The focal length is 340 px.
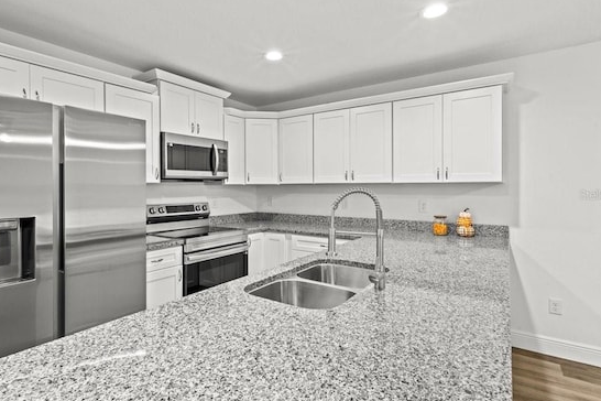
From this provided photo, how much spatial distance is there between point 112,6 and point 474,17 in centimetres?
226

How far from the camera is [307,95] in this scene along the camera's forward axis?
3999 millimetres

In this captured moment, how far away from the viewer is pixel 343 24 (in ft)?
7.37

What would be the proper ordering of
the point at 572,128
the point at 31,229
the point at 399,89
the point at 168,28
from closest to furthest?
the point at 31,229 → the point at 168,28 → the point at 572,128 → the point at 399,89

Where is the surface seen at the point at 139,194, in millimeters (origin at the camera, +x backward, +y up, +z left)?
(-2184, 41, 1079)

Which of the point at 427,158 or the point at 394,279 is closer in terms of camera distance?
the point at 394,279

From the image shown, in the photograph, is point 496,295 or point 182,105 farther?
point 182,105

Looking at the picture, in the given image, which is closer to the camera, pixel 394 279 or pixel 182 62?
pixel 394 279

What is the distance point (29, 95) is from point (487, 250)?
317cm

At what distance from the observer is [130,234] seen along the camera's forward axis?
214cm

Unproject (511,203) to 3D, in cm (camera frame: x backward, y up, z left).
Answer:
(-302, -2, -182)

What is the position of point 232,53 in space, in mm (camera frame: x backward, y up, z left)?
(-2671, 1190, 552)

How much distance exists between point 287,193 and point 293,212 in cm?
25

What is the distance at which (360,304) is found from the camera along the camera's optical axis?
1.19m

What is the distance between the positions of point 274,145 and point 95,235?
237 centimetres

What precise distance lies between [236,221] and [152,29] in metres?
2.40

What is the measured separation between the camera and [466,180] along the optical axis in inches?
115

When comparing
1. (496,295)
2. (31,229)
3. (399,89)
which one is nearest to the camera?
(496,295)

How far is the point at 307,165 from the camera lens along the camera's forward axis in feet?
12.4

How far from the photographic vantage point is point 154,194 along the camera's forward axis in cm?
315

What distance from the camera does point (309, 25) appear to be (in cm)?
225

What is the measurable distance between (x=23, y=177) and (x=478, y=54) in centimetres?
330

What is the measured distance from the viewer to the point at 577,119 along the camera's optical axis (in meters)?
2.77
